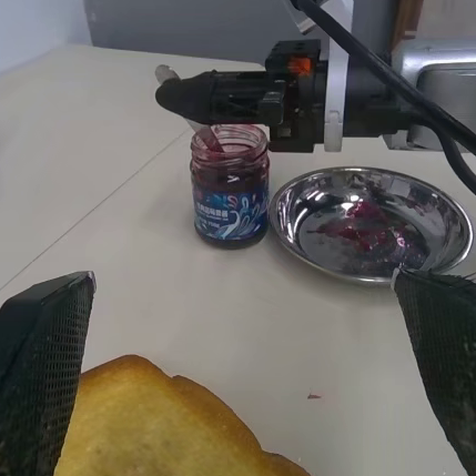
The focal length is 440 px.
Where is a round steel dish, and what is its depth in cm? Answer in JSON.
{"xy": [375, 205], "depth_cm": 34.3}
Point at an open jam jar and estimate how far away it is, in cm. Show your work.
Position in the image: (231, 184)
Edges: (192, 185), (269, 185)
Span in pixels = 269 - 192 = 77 px
Physical span: about 5.4 cm
Distance = focal length * physical span / span in pixels = 440 * 5.4 / 77 = 30.9 cm
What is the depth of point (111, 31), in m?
0.852
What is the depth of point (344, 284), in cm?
29.4
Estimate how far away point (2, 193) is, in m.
0.416
